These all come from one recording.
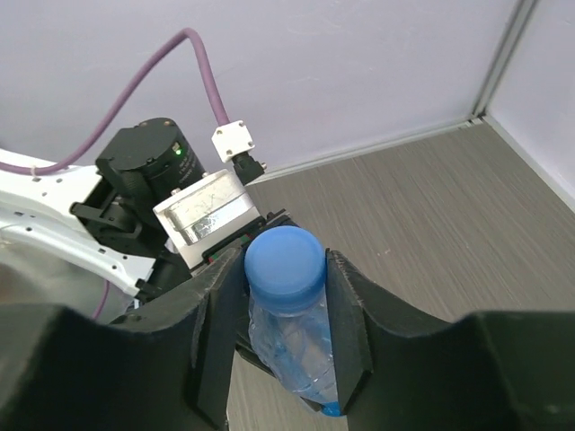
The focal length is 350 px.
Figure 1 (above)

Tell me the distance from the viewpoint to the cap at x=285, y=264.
Looks like 0.137 meters.
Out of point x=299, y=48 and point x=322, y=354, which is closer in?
Point x=322, y=354 sits closer.
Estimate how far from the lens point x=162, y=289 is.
0.480 meters from the camera.
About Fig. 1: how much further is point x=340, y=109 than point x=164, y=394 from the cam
About 0.700 meters.
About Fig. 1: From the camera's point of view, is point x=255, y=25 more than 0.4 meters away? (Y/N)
Y
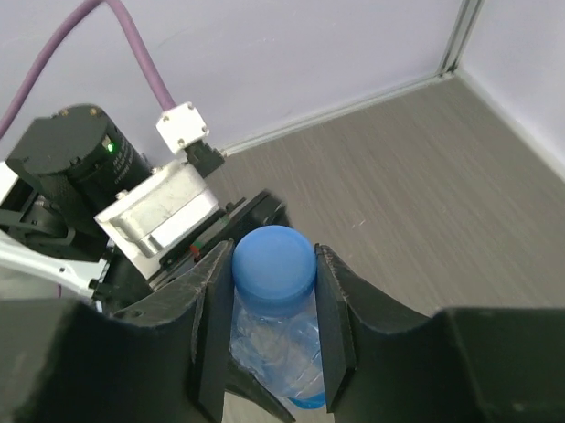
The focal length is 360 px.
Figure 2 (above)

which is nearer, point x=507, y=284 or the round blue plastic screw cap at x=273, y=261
The round blue plastic screw cap at x=273, y=261 is closer to the camera.
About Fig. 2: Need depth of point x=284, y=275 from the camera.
0.126 meters.
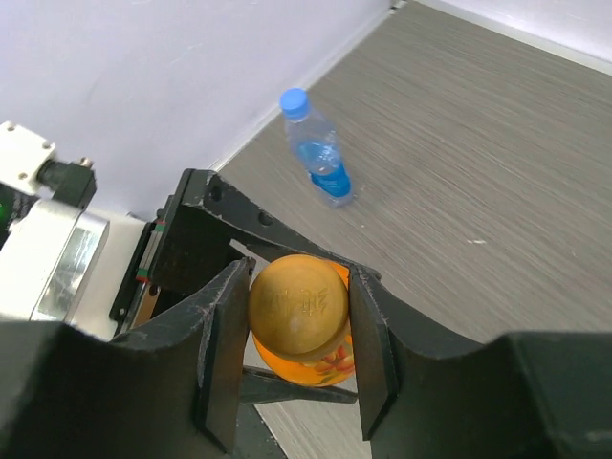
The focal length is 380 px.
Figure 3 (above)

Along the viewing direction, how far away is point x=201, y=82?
It's 0.656 meters away.
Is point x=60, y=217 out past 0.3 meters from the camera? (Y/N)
N
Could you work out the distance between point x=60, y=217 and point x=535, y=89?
Looks like 0.662 meters.
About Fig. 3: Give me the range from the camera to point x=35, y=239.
0.116 meters or so.
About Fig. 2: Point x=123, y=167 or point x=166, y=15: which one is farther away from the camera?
point x=166, y=15
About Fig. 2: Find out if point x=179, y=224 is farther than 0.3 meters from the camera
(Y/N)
N
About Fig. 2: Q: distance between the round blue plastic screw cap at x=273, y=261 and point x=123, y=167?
Roughly 0.145 meters in a straight line.
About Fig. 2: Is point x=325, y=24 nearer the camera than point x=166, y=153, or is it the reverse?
Point x=325, y=24, by the look of it.
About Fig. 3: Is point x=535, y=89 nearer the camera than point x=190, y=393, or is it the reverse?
Point x=190, y=393, it seems.
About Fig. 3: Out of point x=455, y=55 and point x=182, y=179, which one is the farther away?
I think point x=455, y=55.
